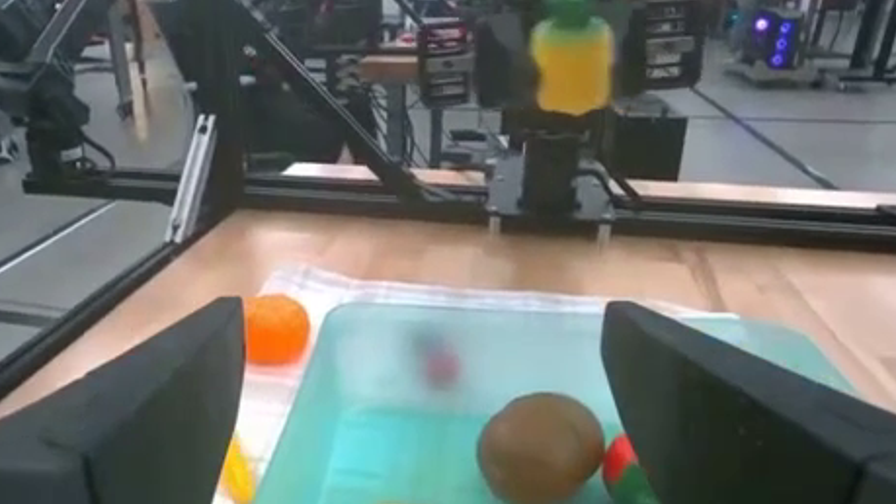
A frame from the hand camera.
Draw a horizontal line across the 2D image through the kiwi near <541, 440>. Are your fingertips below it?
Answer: No.
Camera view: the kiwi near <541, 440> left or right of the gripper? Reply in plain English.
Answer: Measured against the claw, the kiwi near <541, 440> lies right.
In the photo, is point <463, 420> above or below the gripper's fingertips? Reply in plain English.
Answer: In the photo, point <463, 420> is below the gripper's fingertips.
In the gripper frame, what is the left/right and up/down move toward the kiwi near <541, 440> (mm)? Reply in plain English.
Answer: In gripper coordinates, pointing the fingers straight at the kiwi near <541, 440> calls for a shift of 74mm to the right and 139mm down.
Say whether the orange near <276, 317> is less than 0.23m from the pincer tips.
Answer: no
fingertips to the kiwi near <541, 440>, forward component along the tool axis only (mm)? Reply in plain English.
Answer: The axial distance from the jaws to the kiwi near <541, 440> is 151mm.
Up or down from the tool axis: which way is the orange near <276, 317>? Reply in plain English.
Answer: To aim directly at the orange near <276, 317>, the end effector must shift, in its own frame, down.
